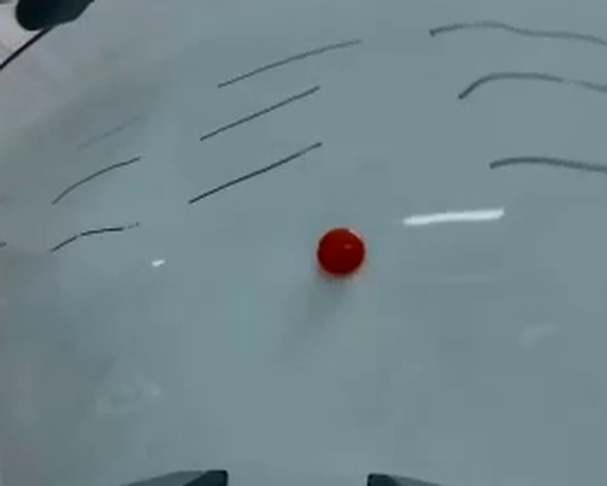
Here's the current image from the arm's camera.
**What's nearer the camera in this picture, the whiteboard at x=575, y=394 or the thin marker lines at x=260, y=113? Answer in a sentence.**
When the whiteboard at x=575, y=394 and the thin marker lines at x=260, y=113 are compared by distance to the camera, the closer is the whiteboard.

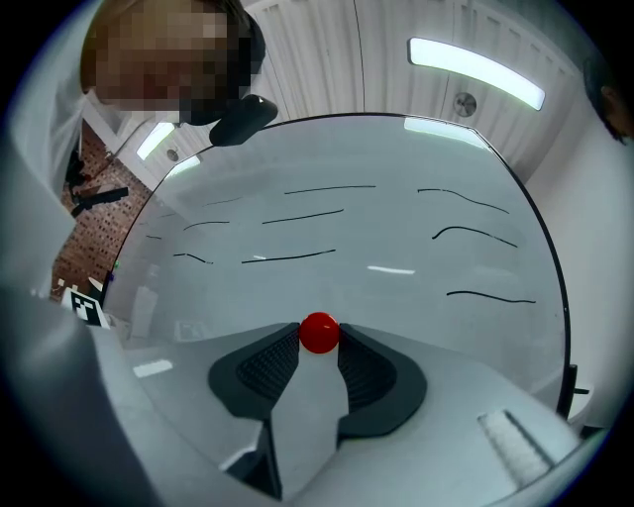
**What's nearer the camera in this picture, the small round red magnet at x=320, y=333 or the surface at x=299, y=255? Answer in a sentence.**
When the small round red magnet at x=320, y=333 and the surface at x=299, y=255 are compared by distance to the camera, the closer is the small round red magnet at x=320, y=333.

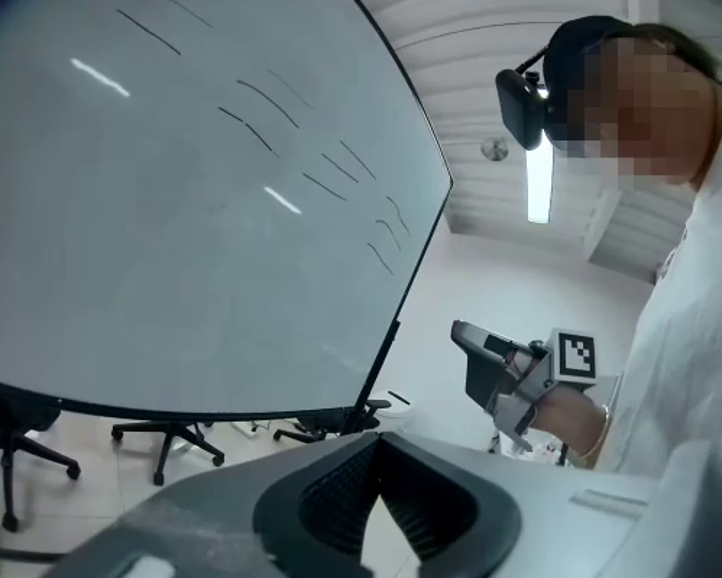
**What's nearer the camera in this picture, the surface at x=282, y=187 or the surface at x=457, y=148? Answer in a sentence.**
When the surface at x=282, y=187 and the surface at x=457, y=148 are compared by distance to the camera, the closer is the surface at x=282, y=187.

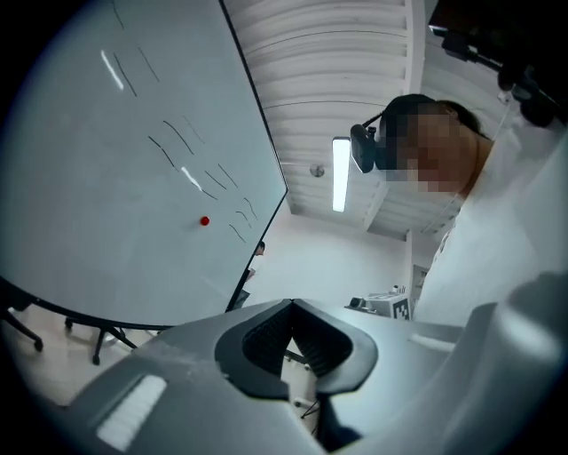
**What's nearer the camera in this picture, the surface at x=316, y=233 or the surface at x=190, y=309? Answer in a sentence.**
When the surface at x=316, y=233 and the surface at x=190, y=309 are compared by distance to the camera, the closer is the surface at x=190, y=309.

